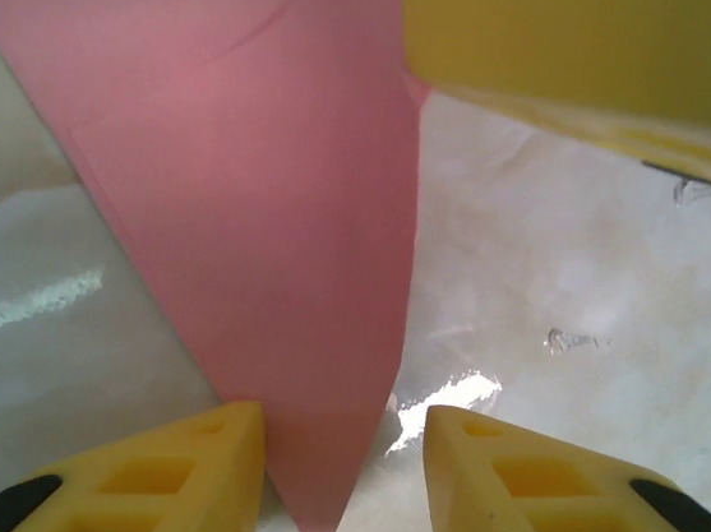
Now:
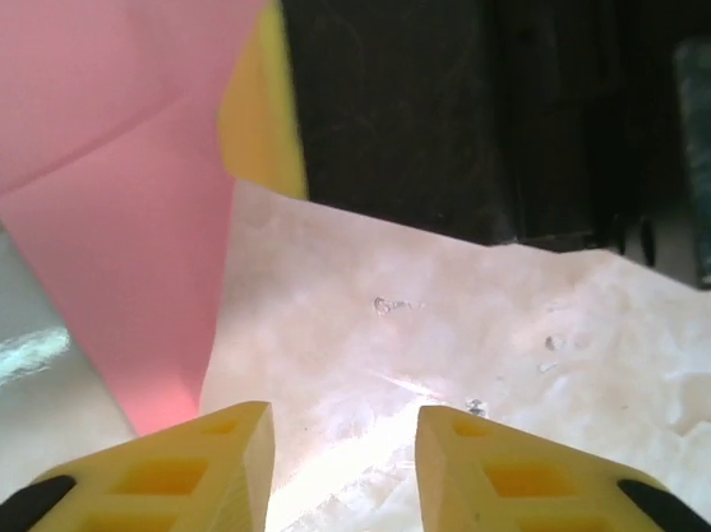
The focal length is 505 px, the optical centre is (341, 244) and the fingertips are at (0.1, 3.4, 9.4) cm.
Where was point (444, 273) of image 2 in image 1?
[646, 297]
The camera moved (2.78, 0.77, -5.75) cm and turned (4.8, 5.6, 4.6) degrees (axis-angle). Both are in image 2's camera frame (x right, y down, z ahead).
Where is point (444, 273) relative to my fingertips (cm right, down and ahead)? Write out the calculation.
In image 1: (646, 297)
Lens distortion: small
With the camera's turn undone = (646, 297) rotated by (-4.8, -5.6, -4.6) degrees = (590, 315)
Shift in x = 590 − 444 = 146 px
Pixels from centre = 590 − 341 = 249 px
Depth = (focal length × move right − pixels from centre × move ahead) / shift = (505 × 2.78 − 249 × (-5.75)) / 146 = (1403.9 − (-1431.75)) / 146 = 2835.65 / 146 = 19.4 cm
Right of the camera = (x − centre x) × depth / focal length = (444 − 341) × 19.4 / 505 = 4.0 cm
Down from the camera = (y − centre y) × depth / focal length = (273 − 244) × 19.4 / 505 = 1.1 cm
From the fingertips = (right, down, depth) − fingertips = (4.0, 1.1, 19.4) − (0.1, 3.4, 9.4) = (3.9, -2.3, 10.0) cm
Is that point where the fingertips would close? no
